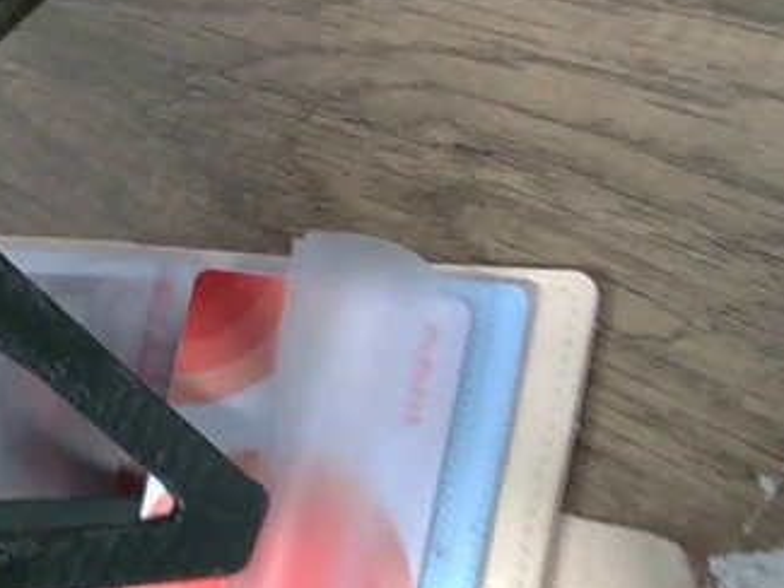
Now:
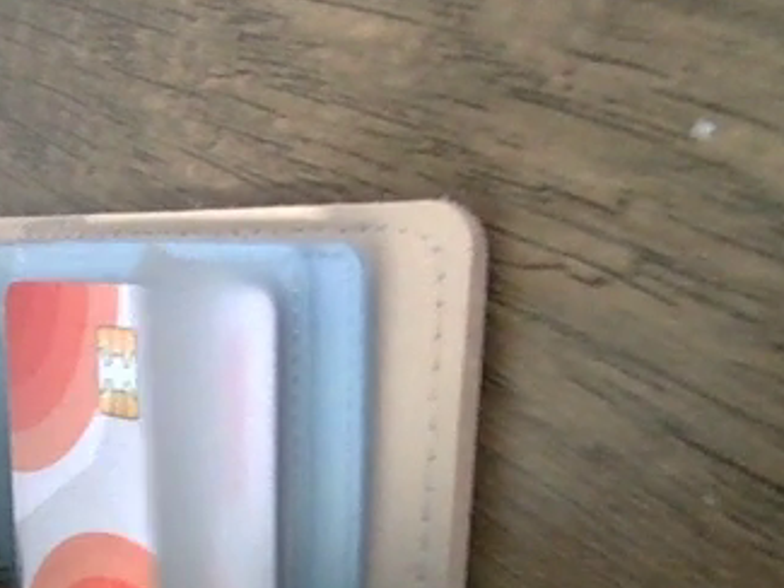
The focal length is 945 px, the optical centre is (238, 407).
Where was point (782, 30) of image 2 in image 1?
[594, 246]
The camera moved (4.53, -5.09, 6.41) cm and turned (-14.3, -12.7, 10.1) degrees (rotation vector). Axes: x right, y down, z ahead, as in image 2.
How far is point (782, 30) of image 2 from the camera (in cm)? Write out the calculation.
Same point in image 1: (594, 246)
Lens distortion: small
Without the rotation = (594, 246) rotated by (14.3, 12.7, -10.1) degrees = (842, -148)
Parallax in y = -148 − 30 = -178 px
Pixels from centre = -148 − 407 = -555 px
Depth = (focal length × move down − pixels from centre × move ahead) ÷ parallax = (945 × (-5.09) − (-555) × 6.41) ÷ (-178) = (-4810.05 − (-3557.55)) ÷ (-178) = -1252.5 ÷ (-178) = 7.0 cm
